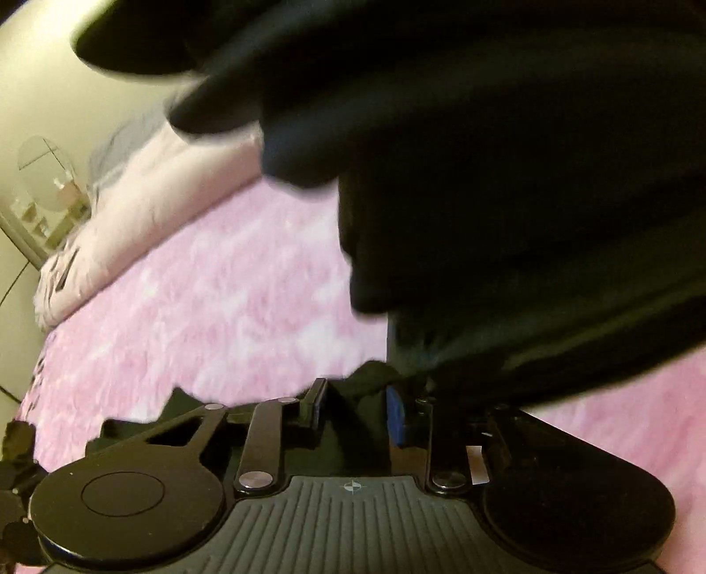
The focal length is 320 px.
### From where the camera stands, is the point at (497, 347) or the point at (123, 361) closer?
the point at (497, 347)

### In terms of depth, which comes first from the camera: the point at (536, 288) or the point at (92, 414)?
the point at (536, 288)

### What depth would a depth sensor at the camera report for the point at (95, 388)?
0.378 m

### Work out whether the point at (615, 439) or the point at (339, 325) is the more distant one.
the point at (339, 325)

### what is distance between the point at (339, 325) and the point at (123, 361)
0.332 m

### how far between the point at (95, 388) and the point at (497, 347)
0.514 m

